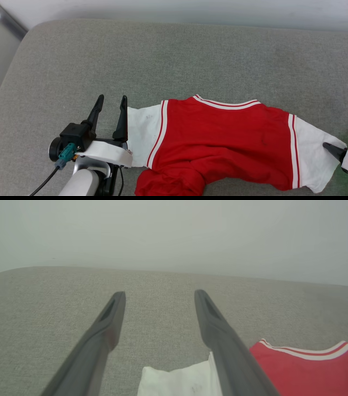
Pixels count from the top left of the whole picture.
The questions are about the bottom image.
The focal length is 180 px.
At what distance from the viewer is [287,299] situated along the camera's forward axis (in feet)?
1.185

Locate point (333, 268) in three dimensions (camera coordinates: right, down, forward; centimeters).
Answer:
(59.1, -10.7, 63.0)

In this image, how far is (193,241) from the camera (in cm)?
52.9

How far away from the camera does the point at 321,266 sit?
0.621 meters

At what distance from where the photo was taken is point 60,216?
1.512 ft

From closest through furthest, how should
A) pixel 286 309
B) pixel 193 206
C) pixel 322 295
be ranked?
pixel 286 309 → pixel 322 295 → pixel 193 206

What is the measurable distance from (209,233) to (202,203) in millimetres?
91

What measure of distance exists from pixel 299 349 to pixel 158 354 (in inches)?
7.84

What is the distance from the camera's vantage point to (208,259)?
1.878 feet

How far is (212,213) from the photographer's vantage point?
0.481m

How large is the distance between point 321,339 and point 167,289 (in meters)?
0.268

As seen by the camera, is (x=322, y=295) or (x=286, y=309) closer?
(x=286, y=309)

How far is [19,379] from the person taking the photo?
0.604 ft

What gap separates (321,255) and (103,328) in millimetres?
765

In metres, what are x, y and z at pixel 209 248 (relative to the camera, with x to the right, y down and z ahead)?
(0.113, -0.158, 0.548)

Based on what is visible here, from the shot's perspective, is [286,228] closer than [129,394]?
No

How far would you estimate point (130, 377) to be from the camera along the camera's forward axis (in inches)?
7.92
